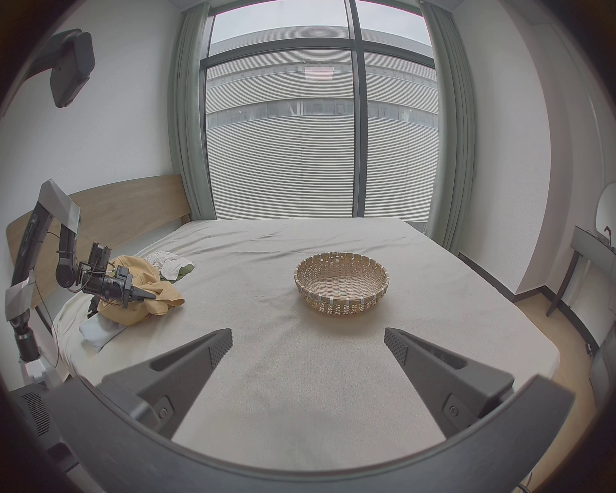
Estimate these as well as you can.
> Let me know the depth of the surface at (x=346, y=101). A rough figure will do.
112 centimetres
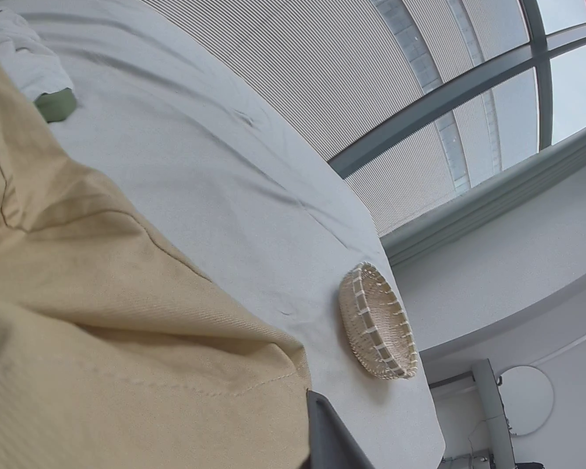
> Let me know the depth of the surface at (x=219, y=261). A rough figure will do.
28 centimetres
